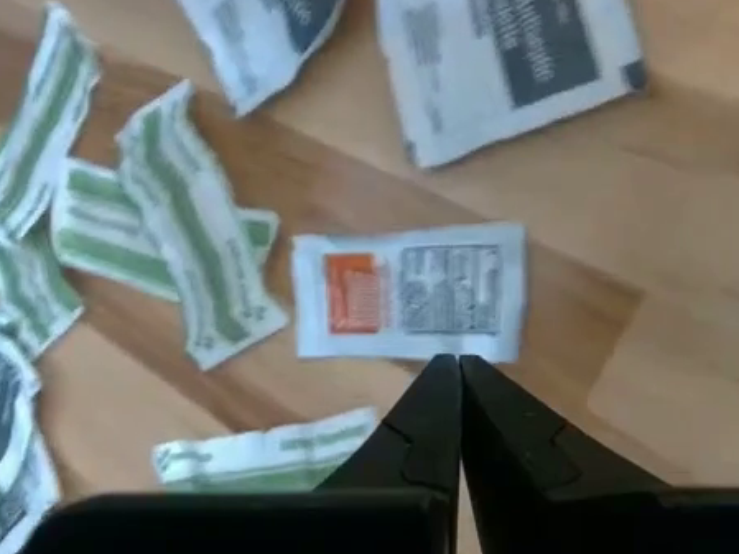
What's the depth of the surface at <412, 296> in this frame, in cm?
13.3
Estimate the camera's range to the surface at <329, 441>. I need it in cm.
14.4
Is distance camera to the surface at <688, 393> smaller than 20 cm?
yes
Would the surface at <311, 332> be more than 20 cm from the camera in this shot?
no
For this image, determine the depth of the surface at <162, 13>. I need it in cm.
17.3
